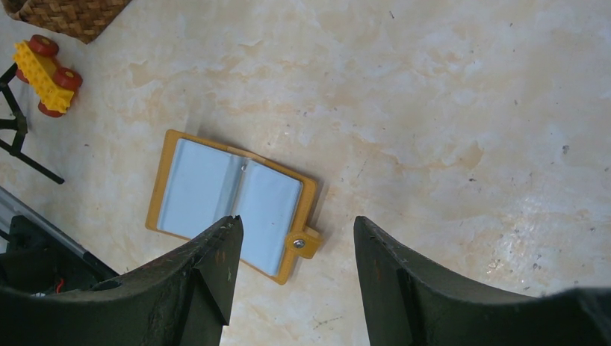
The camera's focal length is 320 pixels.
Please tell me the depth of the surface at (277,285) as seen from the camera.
~31.0cm
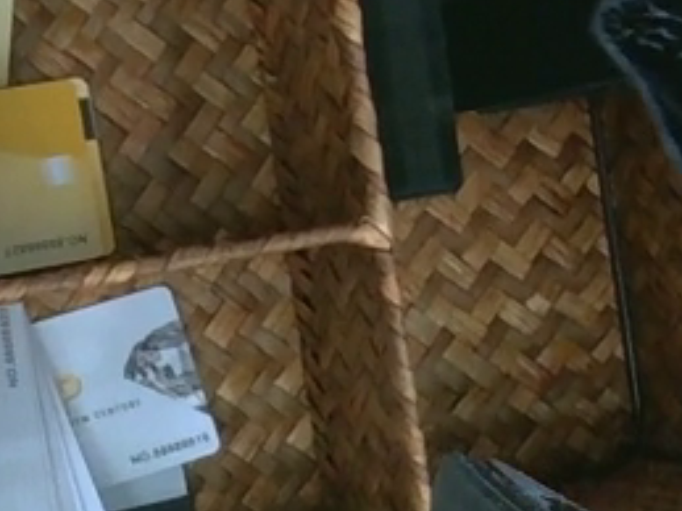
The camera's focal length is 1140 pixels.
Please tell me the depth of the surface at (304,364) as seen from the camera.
~36.4cm
